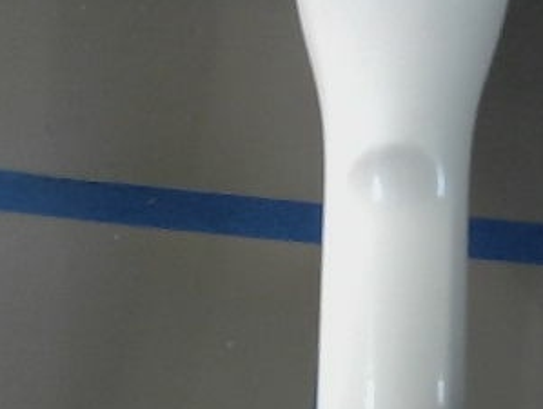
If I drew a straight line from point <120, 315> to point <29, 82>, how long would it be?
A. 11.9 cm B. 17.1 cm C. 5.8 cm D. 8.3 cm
C
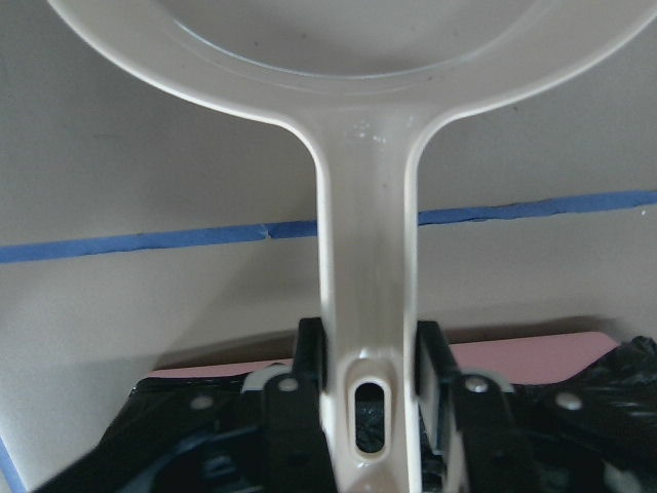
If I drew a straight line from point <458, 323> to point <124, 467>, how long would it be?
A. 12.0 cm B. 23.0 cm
B
